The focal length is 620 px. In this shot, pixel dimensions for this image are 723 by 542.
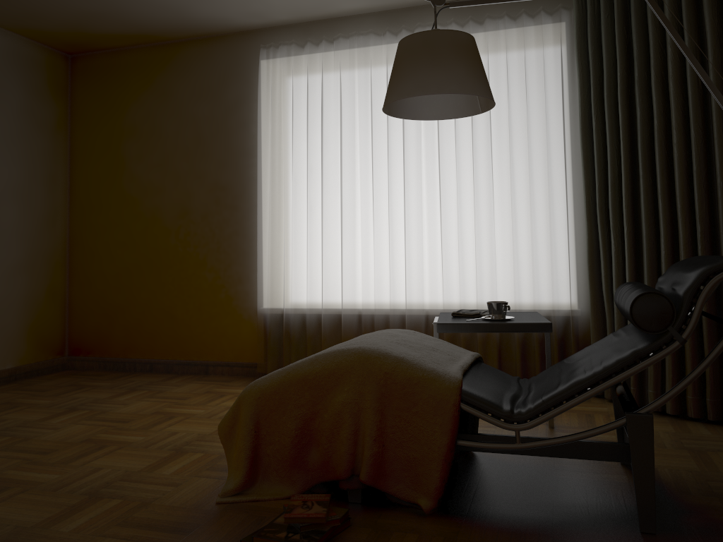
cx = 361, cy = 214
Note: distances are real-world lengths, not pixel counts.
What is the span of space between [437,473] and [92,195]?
3828 millimetres

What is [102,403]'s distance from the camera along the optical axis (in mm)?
3628

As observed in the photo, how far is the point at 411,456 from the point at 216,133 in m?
3.12

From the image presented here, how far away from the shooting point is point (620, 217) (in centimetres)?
336

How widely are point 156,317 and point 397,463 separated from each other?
3042 mm

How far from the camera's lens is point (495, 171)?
3.86 m

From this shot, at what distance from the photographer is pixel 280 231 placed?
4.27 metres

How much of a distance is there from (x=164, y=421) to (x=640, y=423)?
7.60 ft

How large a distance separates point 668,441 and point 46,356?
4159 mm

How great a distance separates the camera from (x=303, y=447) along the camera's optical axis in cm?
216

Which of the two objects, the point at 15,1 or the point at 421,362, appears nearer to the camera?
the point at 421,362

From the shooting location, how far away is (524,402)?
2.08 metres

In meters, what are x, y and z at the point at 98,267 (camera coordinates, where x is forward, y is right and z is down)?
(4.79, -2.02, 0.40)

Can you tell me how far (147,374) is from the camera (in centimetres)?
452

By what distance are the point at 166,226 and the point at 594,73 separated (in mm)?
3108

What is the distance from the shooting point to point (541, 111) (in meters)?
3.79

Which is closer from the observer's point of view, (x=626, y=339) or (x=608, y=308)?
(x=626, y=339)

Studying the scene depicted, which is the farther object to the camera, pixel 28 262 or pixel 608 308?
pixel 28 262

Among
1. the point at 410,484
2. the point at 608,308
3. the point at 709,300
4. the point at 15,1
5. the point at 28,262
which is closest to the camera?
the point at 410,484

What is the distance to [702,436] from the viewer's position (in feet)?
9.00

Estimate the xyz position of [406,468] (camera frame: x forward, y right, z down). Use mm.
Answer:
(2031, 146, 825)

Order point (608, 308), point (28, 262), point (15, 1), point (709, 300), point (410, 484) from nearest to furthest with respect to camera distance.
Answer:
point (410, 484) → point (709, 300) → point (608, 308) → point (15, 1) → point (28, 262)

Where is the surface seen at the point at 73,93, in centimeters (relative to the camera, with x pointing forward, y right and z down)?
(496, -229, -97)
